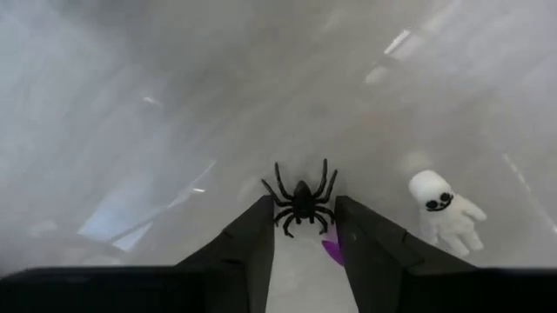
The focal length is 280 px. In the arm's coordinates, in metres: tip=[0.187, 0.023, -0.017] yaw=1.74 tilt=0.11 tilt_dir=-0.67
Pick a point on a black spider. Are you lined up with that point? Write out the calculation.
Black spider: at (303, 202)
Where the gripper would land: (306, 208)
Error right in the picture ≈ -0.002 m
Error up in the picture ≈ 0.006 m
Picture right, in the arm's axes = (cos(yaw), sin(yaw)) = (cos(1.74), sin(1.74)) = (-0.168, 0.986)
Picture up, in the arm's axes = (-sin(yaw), cos(yaw)) = (-0.986, -0.168)
Move = error right × picture right + error up × picture up = -0.002 × (-0.168, 0.986) + 0.006 × (-0.986, -0.168) = (-0.006, -0.003) m
New position = tip + move = (0.187, 0.023) + (-0.006, -0.003) = (0.181, 0.020) m
Length of the move = √((-0.006)² + (-0.003)²) = 0.007 m
Lined up (within 0.02 m)? 0.007 < 0.02, so yes
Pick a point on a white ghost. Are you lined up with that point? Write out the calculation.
White ghost: at (446, 209)
Where the gripper would land: (306, 208)
Error right in the picture ≈ 0.045 m
Error up in the picture ≈ 0.009 m
Picture right, in the arm's axes = (cos(yaw), sin(yaw)) = (cos(1.74), sin(1.74)) = (-0.168, 0.986)
Picture up, in the arm's axes = (-sin(yaw), cos(yaw)) = (-0.986, -0.168)
Move = error right × picture right + error up × picture up = 0.045 × (-0.168, 0.986) + 0.009 × (-0.986, -0.168) = (-0.016, 0.043) m
New position = tip + move = (0.187, 0.023) + (-0.016, 0.043) = (0.171, 0.066) m
Length of the move = √((-0.016)² + 0.043²) = 0.046 m
Lined up (within 0.02 m)? 0.046 ≥ 0.02, so no
